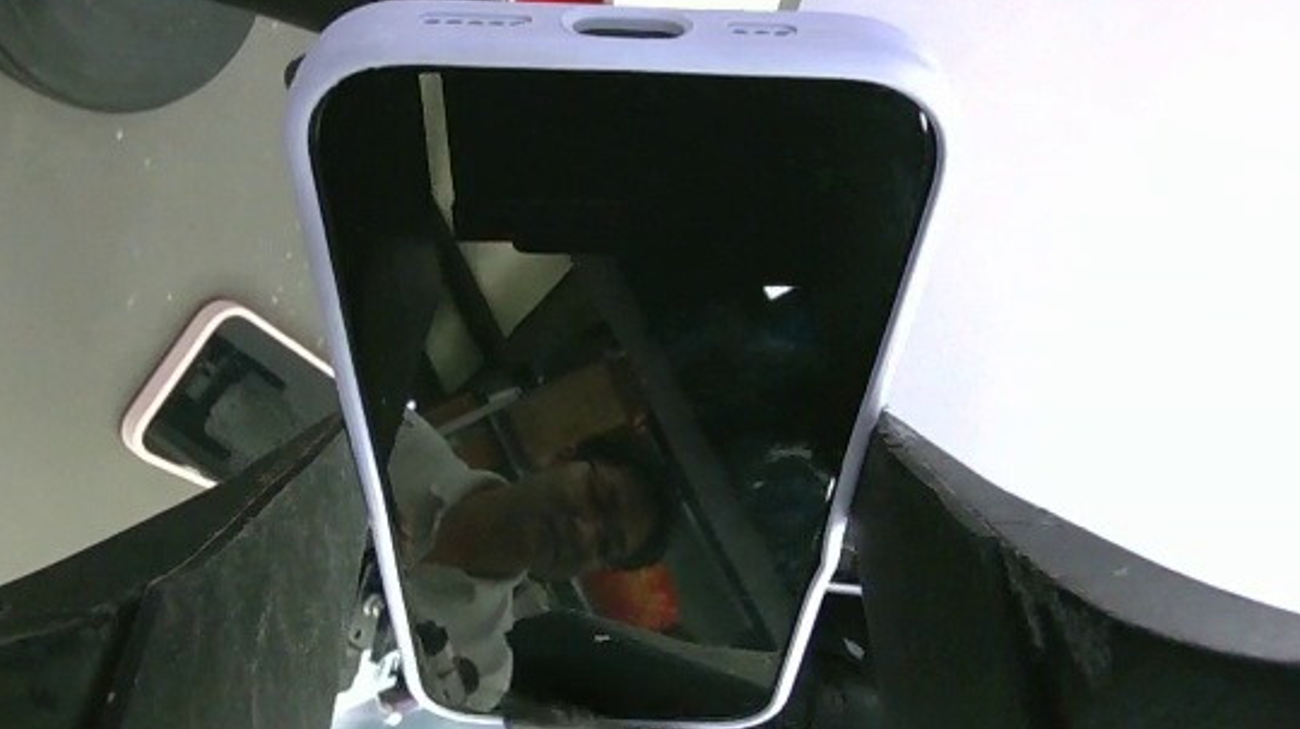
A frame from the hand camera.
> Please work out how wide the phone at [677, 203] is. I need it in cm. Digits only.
7.1
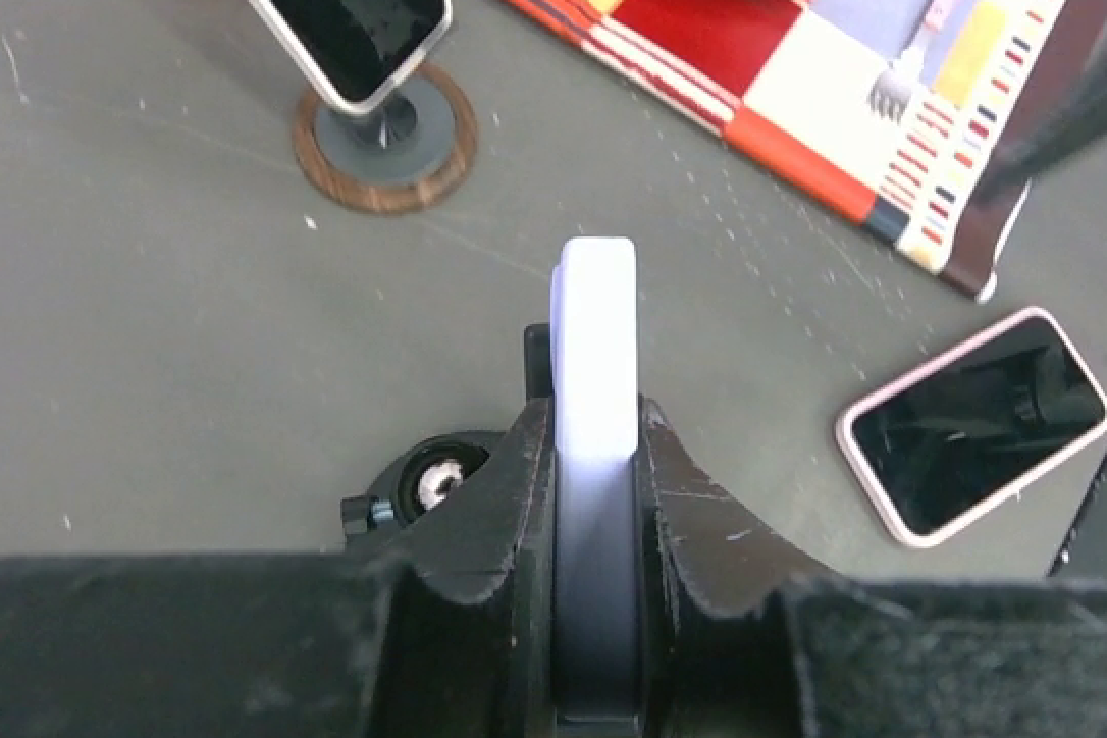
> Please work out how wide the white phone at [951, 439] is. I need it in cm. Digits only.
7.8
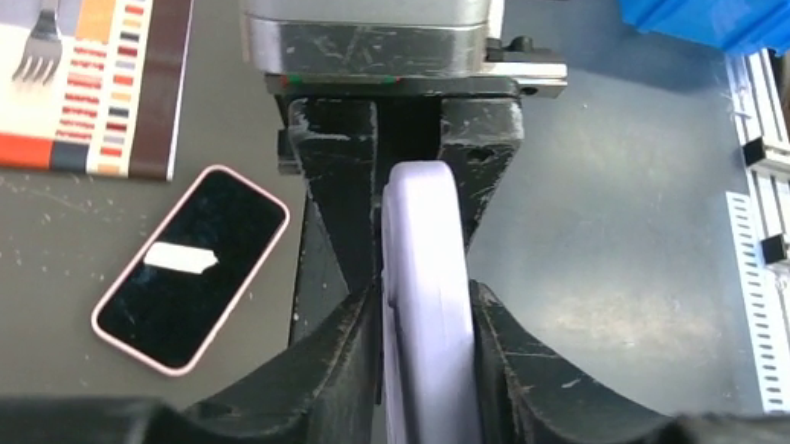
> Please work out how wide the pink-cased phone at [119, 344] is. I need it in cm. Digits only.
7.5
